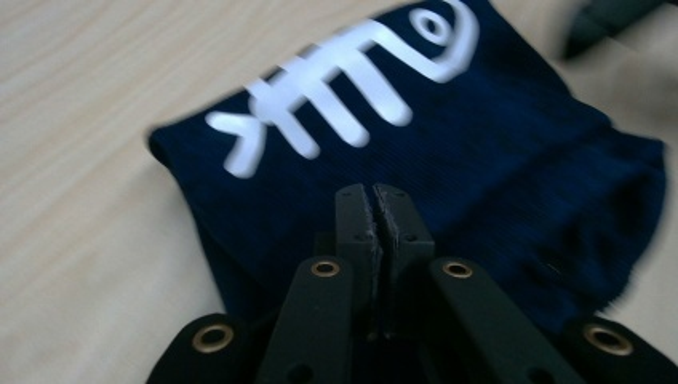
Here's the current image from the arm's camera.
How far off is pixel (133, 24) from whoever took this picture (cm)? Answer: 21.5 centimeters
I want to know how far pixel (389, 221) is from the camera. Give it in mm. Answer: 88 millimeters
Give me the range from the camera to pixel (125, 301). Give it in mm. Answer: 145 millimeters
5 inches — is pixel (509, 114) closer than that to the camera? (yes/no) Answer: no
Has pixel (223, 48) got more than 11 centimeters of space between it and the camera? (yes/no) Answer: yes
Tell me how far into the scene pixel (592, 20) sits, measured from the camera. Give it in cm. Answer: 12.8 centimeters
